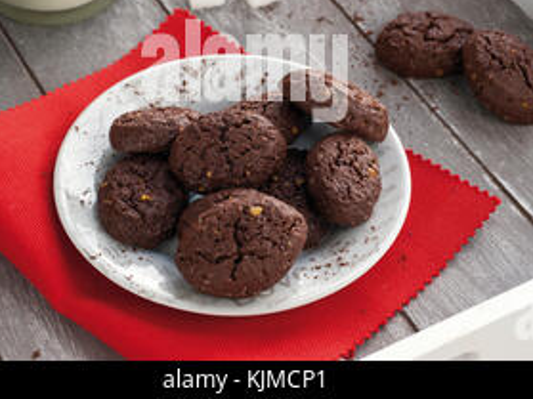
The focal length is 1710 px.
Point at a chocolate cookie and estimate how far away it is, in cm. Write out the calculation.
Location: (237, 243)
Endpoints: (176, 258), (304, 226)
Size in the image = √((304 − 176)² + (258 − 226)²) = 132 px
Actual size ≈ 5.8 cm
Depth = focal length × actual size ÷ size in the image = 1710 × 5.8 ÷ 132 = 75.1 cm
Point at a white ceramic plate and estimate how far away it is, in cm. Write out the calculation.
Location: (161, 266)
Endpoints: (62, 147), (394, 239)
Size in the image = √((394 − 62)² + (239 − 147)²) = 345 px
Actual size ≈ 16.1 cm
Depth = focal length × actual size ÷ size in the image = 1710 × 16.1 ÷ 345 = 79.8 cm
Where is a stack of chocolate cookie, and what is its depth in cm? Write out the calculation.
Location: (245, 182)
Endpoints: (100, 216), (386, 136)
Size in the image = √((386 − 100)² + (216 − 136)²) = 297 px
Actual size ≈ 13.6 cm
Depth = focal length × actual size ÷ size in the image = 1710 × 13.6 ÷ 297 = 78.3 cm
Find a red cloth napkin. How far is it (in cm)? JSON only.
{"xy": [153, 331], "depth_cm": 77.0}
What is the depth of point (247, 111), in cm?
79.7
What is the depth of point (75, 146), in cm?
81.7
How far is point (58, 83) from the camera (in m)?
0.878
